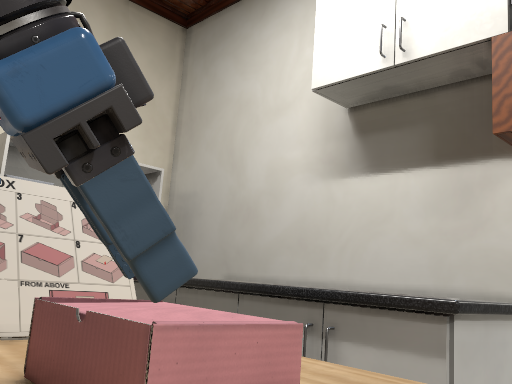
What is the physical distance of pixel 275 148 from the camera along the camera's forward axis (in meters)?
2.563

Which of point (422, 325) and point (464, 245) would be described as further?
point (464, 245)

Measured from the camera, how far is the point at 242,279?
8.425ft

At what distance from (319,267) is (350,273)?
0.560 feet

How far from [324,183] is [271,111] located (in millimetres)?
578

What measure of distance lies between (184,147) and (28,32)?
299.2 centimetres

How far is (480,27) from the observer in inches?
62.32

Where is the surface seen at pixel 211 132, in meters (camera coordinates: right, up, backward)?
(-0.272, 0.363, -2.994)

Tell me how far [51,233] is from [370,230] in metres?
1.456

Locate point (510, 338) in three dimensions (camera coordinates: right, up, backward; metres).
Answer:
(0.750, -0.432, -1.446)

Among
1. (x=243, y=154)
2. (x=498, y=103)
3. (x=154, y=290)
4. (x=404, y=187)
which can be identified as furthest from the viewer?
(x=243, y=154)

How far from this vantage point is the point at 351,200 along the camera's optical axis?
2.157 meters

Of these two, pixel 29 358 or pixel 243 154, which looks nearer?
pixel 29 358

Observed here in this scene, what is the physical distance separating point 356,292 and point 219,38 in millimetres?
2207

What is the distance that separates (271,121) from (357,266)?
94.8cm

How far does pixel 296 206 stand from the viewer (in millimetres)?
2385

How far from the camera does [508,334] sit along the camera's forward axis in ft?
4.715

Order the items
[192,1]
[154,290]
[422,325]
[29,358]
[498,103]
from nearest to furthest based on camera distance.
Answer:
[154,290] < [29,358] < [422,325] < [498,103] < [192,1]

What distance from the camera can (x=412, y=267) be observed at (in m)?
1.896

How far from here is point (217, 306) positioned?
180.9cm

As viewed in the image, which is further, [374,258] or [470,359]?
[374,258]

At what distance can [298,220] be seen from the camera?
2.360m

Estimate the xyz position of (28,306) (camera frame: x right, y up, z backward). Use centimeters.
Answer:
(-36.0, -18.1, -77.7)
